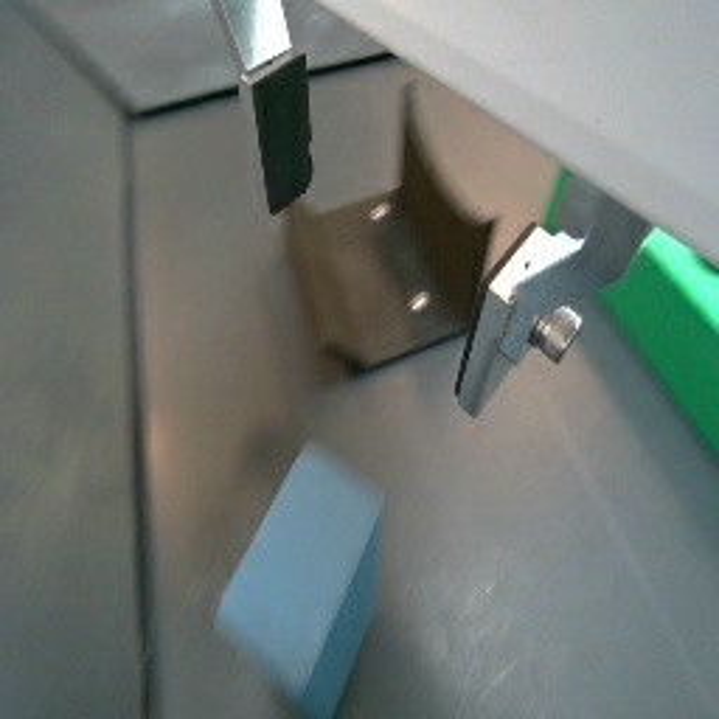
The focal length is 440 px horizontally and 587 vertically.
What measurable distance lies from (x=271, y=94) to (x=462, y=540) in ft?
0.629

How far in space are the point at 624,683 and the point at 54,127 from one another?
47.1 centimetres

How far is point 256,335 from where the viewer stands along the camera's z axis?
12.12 inches

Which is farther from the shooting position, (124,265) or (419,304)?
(124,265)

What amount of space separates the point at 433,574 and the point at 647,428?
0.152m

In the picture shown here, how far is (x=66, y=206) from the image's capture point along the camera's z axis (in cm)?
31.6

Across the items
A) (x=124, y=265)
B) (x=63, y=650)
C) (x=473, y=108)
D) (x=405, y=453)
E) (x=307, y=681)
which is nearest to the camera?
(x=307, y=681)

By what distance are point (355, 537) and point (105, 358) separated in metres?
0.214

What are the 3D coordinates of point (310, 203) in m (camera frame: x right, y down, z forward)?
(-0.035, -0.099, 0.370)

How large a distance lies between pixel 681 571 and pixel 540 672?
3.52 inches

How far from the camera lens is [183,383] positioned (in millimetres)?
291

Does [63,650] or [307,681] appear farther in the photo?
[63,650]

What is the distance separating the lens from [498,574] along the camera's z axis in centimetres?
23.1

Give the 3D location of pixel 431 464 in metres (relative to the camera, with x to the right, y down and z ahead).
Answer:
(0.047, 0.047, 0.260)

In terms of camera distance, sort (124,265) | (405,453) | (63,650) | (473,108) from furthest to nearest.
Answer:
(473,108) > (124,265) > (405,453) > (63,650)

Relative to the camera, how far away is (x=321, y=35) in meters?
0.456

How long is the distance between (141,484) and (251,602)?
15.9 centimetres

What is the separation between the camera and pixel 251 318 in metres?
0.315

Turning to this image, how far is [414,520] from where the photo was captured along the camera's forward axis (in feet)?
0.805

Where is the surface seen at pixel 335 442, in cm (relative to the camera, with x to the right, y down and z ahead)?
(-1.0, 3.8, 26.9)

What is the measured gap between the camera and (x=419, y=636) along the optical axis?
0.717 feet

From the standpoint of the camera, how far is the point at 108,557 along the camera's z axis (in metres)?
0.220

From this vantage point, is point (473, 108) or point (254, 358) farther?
point (473, 108)
